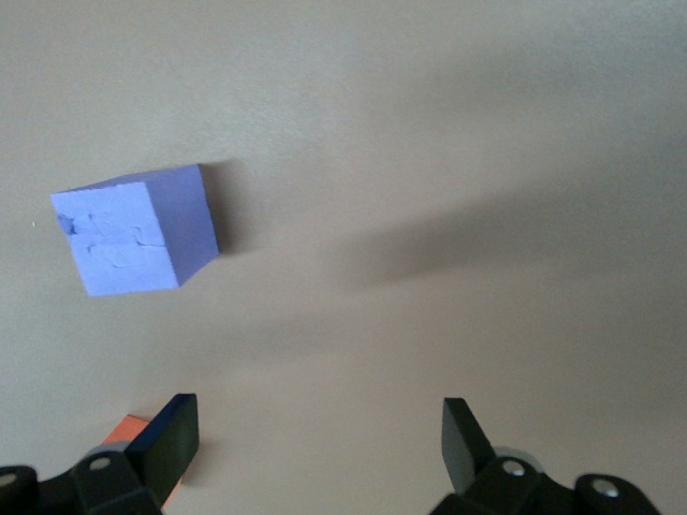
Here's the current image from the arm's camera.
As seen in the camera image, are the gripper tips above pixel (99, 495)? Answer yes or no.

Yes.

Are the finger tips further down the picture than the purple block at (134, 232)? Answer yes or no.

Yes.

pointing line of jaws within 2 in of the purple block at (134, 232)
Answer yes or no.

no

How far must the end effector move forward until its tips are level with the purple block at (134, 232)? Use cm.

6.8 cm along the approach axis.

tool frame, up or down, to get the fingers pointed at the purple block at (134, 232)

It's up in the gripper's frame.

